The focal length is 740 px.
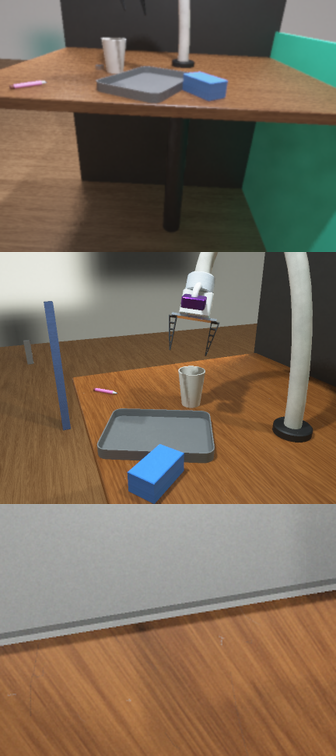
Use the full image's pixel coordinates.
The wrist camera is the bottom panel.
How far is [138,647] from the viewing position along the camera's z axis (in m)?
0.299

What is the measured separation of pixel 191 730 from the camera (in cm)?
30.7

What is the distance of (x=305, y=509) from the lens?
30.4 cm

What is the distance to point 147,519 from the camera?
0.291 meters

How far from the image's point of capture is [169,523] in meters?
0.293
